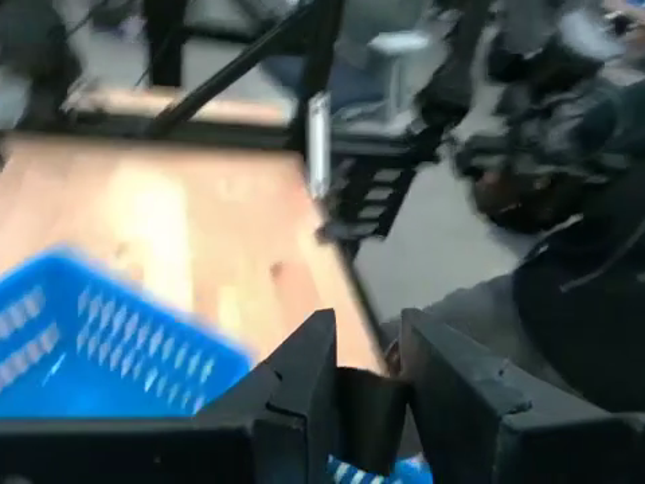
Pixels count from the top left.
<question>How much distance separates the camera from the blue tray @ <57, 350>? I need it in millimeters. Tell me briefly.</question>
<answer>Its depth is about 220 mm.</answer>
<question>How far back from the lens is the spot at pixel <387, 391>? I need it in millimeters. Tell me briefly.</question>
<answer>The spot at pixel <387, 391> sits about 90 mm away.</answer>
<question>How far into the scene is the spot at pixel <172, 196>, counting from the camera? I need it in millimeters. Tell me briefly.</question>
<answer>About 574 mm.</answer>
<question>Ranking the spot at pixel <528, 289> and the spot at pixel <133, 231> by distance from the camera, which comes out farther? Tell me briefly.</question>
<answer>The farther one is the spot at pixel <528, 289>.</answer>
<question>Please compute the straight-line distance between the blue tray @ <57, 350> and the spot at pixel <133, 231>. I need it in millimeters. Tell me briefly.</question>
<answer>The distance is about 311 mm.</answer>
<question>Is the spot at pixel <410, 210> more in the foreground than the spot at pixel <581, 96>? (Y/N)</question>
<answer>N.</answer>
